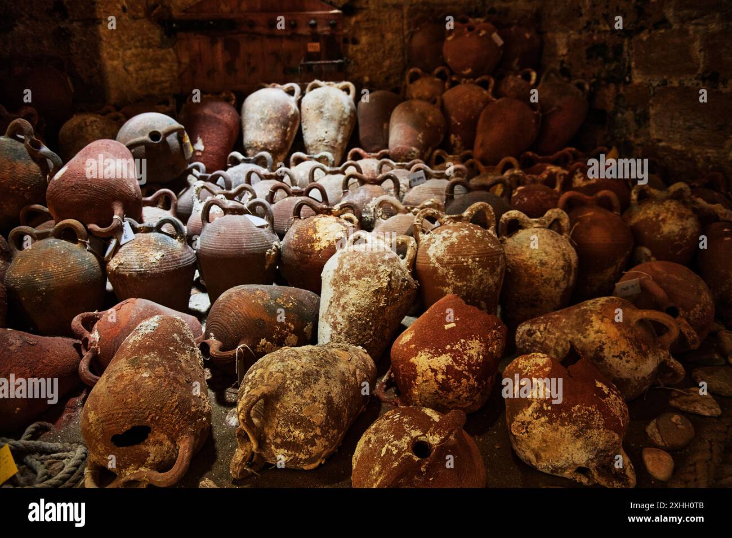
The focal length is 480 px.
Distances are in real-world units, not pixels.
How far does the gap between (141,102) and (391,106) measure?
2690mm

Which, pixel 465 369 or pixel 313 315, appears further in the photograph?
pixel 313 315

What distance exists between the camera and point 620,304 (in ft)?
8.06

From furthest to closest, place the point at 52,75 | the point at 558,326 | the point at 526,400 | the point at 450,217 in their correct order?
the point at 52,75
the point at 450,217
the point at 558,326
the point at 526,400

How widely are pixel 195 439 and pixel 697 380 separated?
8.78ft

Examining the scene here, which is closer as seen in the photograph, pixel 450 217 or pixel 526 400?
pixel 526 400

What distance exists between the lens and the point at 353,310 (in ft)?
8.57

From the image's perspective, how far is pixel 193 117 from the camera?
4703 millimetres

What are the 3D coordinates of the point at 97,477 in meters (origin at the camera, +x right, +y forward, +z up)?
(-1.15, 2.06, -0.90)

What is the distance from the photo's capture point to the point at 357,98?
562 centimetres

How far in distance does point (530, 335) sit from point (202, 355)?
71.1 inches

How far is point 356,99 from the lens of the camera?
5605mm

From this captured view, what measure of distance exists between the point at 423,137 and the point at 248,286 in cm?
282

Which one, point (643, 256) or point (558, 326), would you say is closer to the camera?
point (558, 326)

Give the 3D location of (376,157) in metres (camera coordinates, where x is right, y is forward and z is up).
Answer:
(0.10, 4.71, 1.10)

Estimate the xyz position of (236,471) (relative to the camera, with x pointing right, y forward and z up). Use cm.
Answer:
(-55, 204, -86)

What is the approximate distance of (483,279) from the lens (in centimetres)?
278

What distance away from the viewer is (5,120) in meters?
3.90

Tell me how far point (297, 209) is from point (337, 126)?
1941 mm

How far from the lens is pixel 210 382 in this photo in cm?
271

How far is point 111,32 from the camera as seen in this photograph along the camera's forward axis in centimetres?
492

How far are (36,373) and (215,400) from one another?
0.91 meters

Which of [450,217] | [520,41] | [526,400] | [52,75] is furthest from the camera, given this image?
[520,41]
